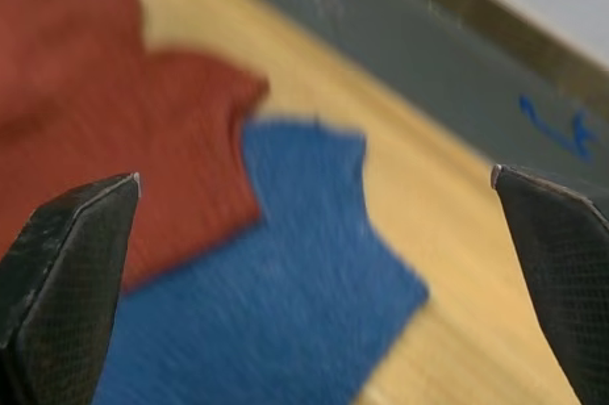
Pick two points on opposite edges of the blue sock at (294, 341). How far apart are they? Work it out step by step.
Actual span ≈ 7.4 cm
Edges: (180, 266), (362, 385)
Span in the image = √((362 − 180)² + (385 − 266)²) = 217 px
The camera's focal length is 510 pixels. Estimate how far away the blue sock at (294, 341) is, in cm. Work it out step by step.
Distance = focal length × actual span ÷ span in the image = 510 × 7.4 ÷ 217 = 17.4 cm
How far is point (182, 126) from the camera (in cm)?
21.5
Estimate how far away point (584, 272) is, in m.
0.075
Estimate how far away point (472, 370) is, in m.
0.175
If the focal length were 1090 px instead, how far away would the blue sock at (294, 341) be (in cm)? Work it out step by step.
Distance = focal length × actual span ÷ span in the image = 1090 × 7.4 ÷ 217 = 37.2 cm
